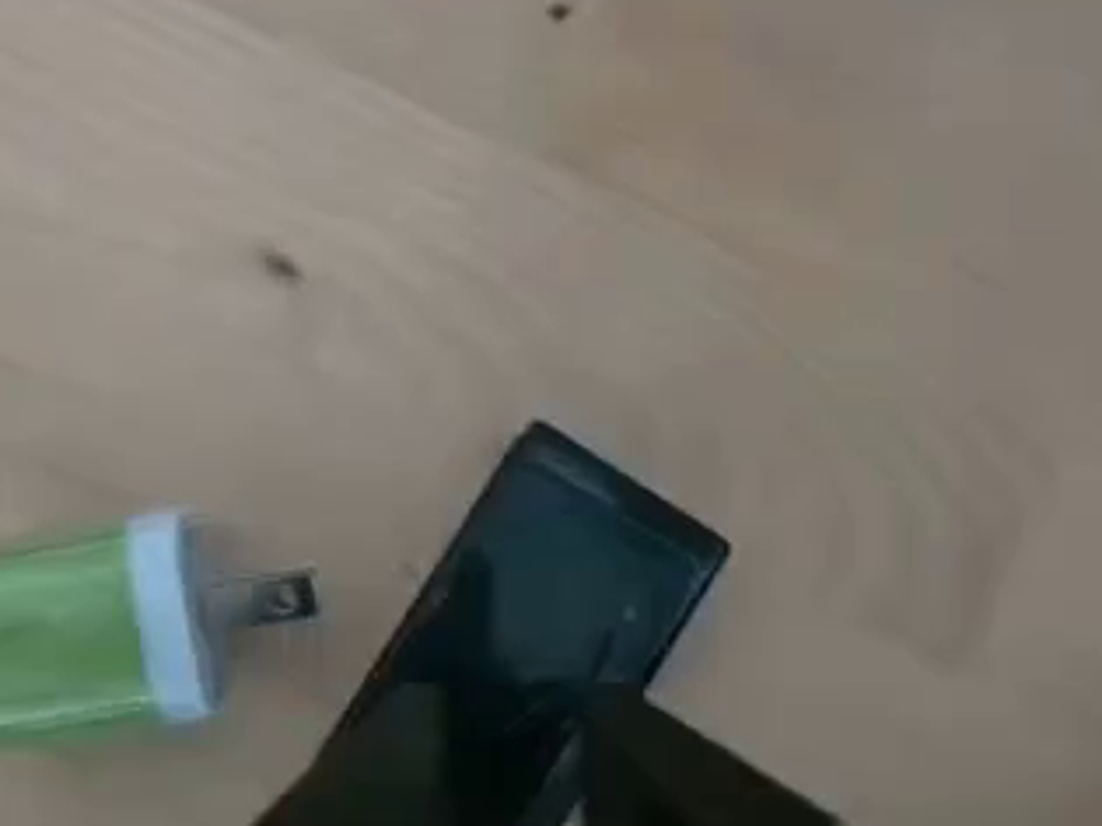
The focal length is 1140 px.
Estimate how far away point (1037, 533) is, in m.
0.184
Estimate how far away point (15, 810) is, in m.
0.174
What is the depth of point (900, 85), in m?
0.192
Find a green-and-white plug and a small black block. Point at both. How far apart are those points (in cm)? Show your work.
Green-and-white plug: at (85, 628), depth ≈ 14.9 cm
Small black block: at (551, 642), depth ≈ 16.5 cm
Gap in the image plane ≈ 6.4 cm
Depth gap = 16.5 - 14.9 = 1.6 cm
Total distance = sqrt(gap in the image plane^2 + depth gap^2) = sqrt(6.4^2 + 1.6^2) = 6.6 cm
